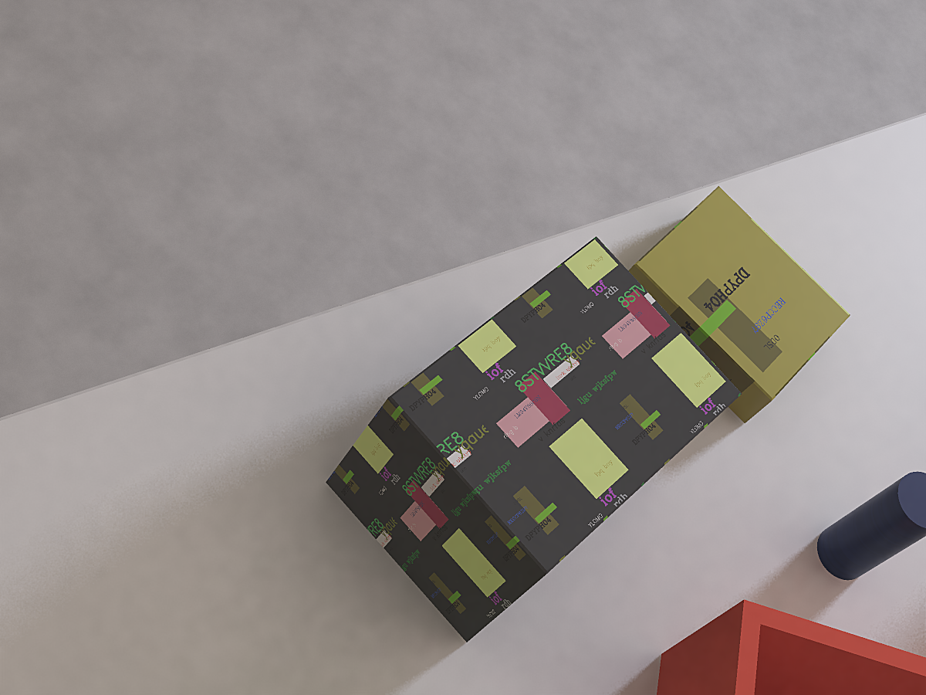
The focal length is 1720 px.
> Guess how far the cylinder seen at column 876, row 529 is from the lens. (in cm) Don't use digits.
seventy-five centimetres
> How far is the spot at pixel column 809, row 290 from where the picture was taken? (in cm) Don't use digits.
eighty-three centimetres
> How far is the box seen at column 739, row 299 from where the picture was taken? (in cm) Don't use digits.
eighty-one centimetres
